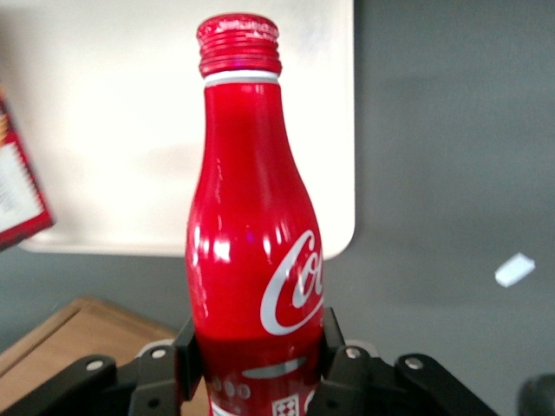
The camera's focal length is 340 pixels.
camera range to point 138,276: 36.7 cm
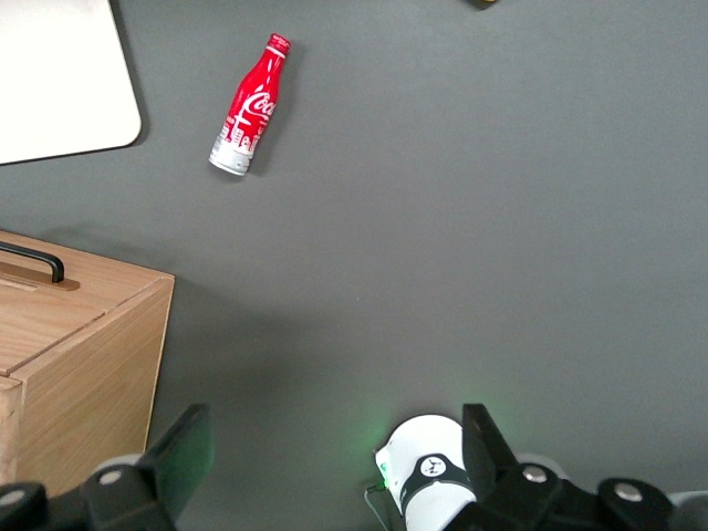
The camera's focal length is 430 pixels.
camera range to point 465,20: 57.9 cm
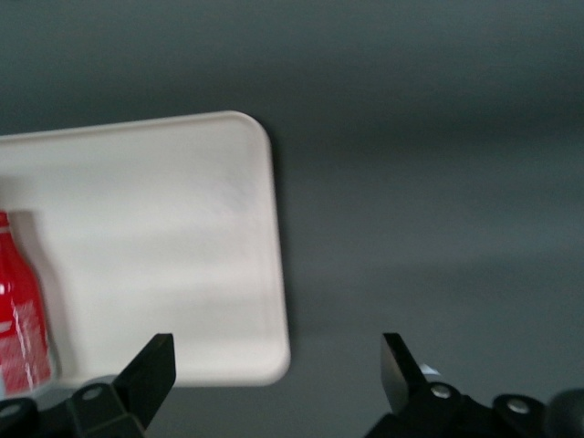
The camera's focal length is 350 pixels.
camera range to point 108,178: 35.9 cm
